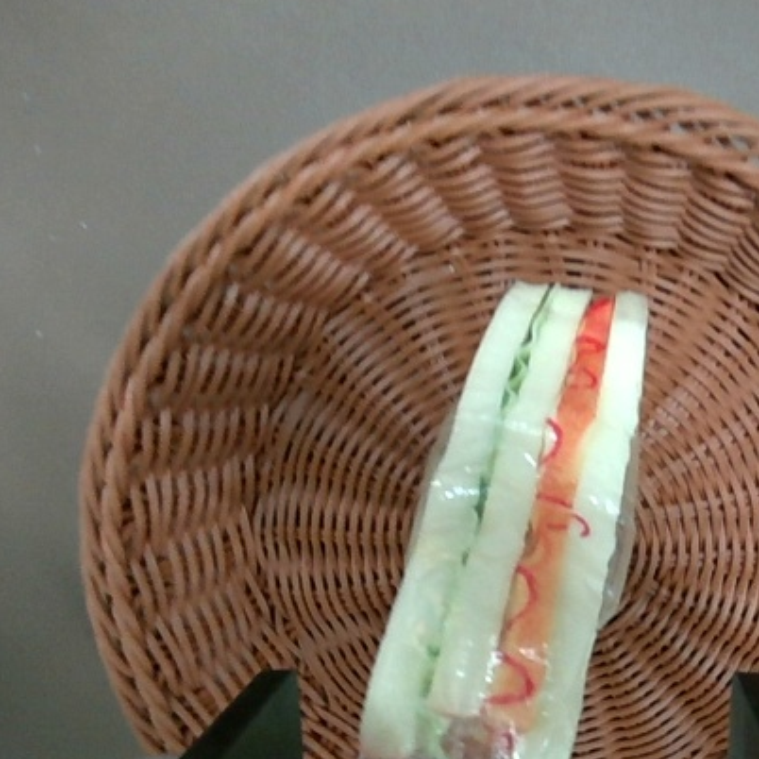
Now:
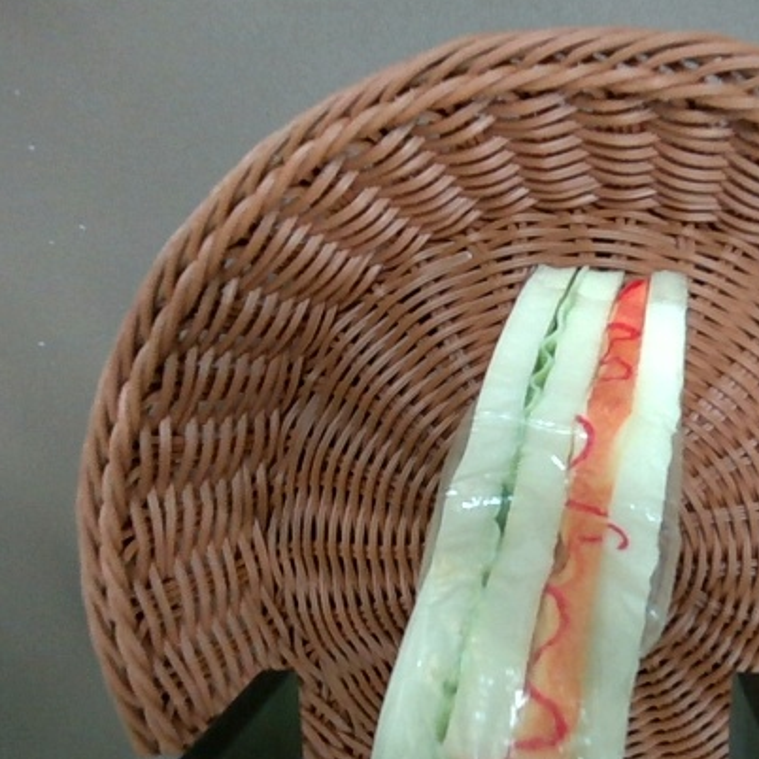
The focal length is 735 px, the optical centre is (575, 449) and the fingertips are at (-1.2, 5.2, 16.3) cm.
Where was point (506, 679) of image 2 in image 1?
[483, 642]
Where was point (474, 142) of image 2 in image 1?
[462, 170]
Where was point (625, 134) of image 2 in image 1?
[597, 170]
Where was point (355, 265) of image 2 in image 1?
[347, 273]
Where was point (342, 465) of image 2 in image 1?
[327, 457]
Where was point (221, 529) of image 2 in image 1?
[212, 513]
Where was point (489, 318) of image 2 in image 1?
[469, 326]
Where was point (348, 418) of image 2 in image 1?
[334, 413]
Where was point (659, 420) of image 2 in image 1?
[620, 425]
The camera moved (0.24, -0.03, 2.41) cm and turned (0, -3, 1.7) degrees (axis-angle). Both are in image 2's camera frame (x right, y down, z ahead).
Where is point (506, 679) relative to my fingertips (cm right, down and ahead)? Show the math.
Same point in image 1: (483, 642)
Lens distortion: small
Without the rotation = (483, 642) rotated by (0, 3, -1.7) degrees = (528, 643)
Shift in y = 643 - 679 = -36 px
Pixels from centre = 643 - 449 = 194 px
Depth = (focal length * move down - pixels from centre * move ahead) / shift = (735 * (-0.03) - 194 * 2.41) / (-36) = (-22.05 - 467.54) / (-36) = -489.59 / (-36) = 13.6 cm
Right of the camera = (x - centre x) * depth / focal length = (506 - 575) * 13.6 / 735 = -1.3 cm
Down from the camera = (y - centre y) * depth / focal length = (679 - 449) * 13.6 / 735 = 4.3 cm
Offset = (right, down, depth) - fingertips = (-1.3, 4.3, 13.6) - (-1.2, 5.2, 16.3) = (-0.1, -0.9, -2.7) cm
Between the fingers? maybe
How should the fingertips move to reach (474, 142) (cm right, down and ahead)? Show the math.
Same point in image 1: (462, 170)
Lens distortion: small
Without the rotation = (462, 170) rotated by (0, 3, -1.7) degrees = (493, 175)
Shift in y = 175 - 142 = 33 px
Pixels from centre = 175 - 449 = -274 px
Depth = (focal length * move down - pixels from centre * move ahead) / shift = (735 * (-0.03) - (-274) * 2.41) / 33 = (-22.05 - (-660.34)) / 33 = 638.29 / 33 = 19.3 cm
Right of the camera = (x - centre x) * depth / focal length = (474 - 575) * 19.3 / 735 = -2.7 cm
Down from the camera = (y - centre y) * depth / focal length = (142 - 449) * 19.3 / 735 = -8.1 cm
Offset = (right, down, depth) - fingertips = (-2.7, -8.1, 19.3) - (-1.2, 5.2, 16.3) = (-1.5, -13.3, 3.0) cm
Between the fingers? no
